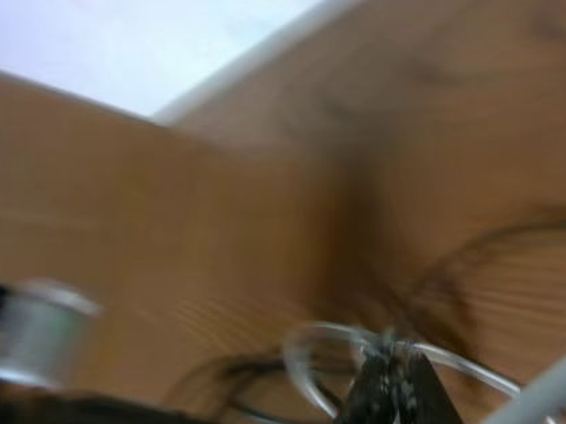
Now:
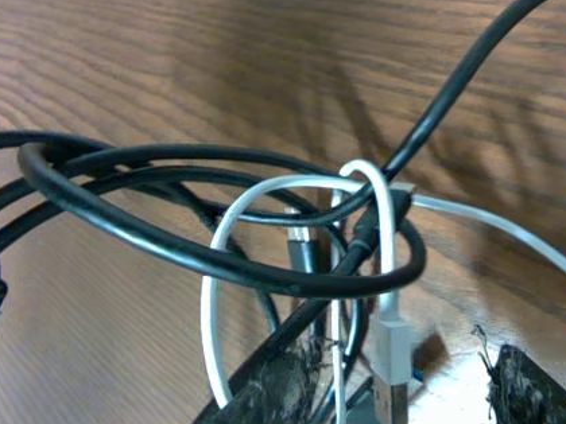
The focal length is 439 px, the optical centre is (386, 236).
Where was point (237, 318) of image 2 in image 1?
out of view
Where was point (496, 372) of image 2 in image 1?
on the gripper
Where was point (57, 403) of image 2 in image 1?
out of view
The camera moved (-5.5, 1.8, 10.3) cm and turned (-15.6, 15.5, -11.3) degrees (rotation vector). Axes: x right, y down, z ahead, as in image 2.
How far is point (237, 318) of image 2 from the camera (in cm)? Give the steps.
In image 1: out of view, so can't triangulate
Depth by eye ≈ 19.0 cm
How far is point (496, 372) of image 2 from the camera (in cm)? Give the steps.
In image 1: it moves with the camera, so can't triangulate
Depth by eye ≈ 9.3 cm
